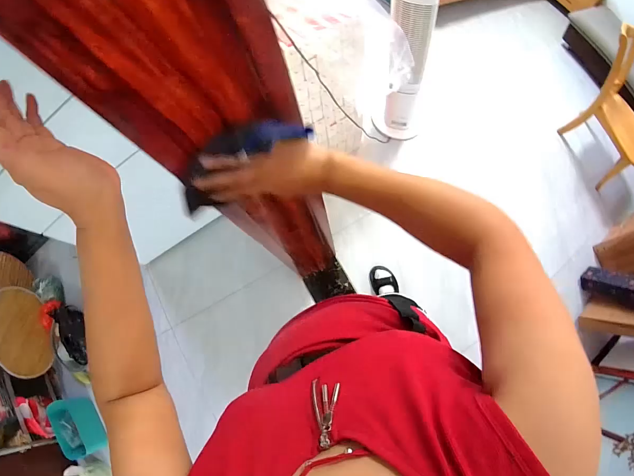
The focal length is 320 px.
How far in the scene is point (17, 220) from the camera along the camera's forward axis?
2.549 feet

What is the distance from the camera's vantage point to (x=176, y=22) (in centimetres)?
19.8

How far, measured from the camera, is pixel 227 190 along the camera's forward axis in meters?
0.42

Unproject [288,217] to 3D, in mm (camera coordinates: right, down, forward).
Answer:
(-68, -48, 772)

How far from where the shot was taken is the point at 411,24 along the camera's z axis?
0.90 meters

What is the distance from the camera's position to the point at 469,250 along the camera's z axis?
0.33m

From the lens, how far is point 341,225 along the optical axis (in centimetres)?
149.5

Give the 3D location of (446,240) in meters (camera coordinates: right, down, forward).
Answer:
(0.148, 0.001, 0.347)

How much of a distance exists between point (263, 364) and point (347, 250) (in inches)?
42.55

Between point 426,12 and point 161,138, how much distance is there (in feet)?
3.27

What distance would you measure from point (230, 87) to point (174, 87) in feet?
0.20

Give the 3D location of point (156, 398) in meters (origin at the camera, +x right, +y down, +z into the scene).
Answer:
(-0.174, 0.179, 0.295)

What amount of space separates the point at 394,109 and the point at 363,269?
0.80 m

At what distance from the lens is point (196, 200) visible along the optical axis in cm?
40.9

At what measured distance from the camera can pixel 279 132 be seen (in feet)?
1.17

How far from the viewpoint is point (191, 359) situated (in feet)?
4.46
